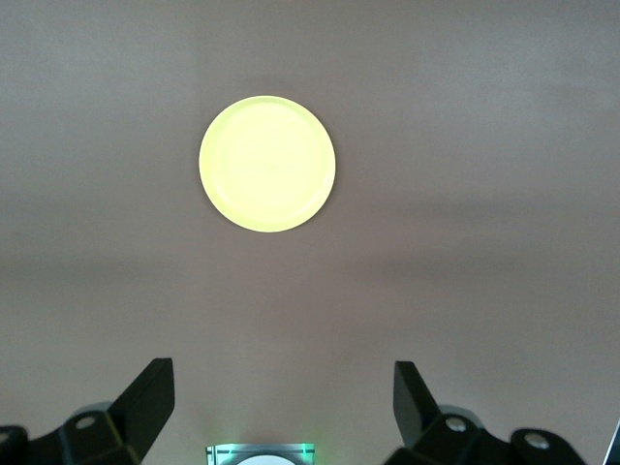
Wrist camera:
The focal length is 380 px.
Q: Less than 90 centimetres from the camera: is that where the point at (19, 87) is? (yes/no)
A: yes
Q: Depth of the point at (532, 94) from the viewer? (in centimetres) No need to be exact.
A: Depth: 52 centimetres.
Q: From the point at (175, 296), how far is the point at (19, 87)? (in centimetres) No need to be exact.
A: Somewhere around 35 centimetres.
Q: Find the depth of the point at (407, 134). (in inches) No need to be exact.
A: I'd estimate 21 inches.
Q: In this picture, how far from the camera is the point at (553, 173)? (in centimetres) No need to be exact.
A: Close to 55 centimetres.
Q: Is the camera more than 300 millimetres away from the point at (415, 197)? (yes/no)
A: yes
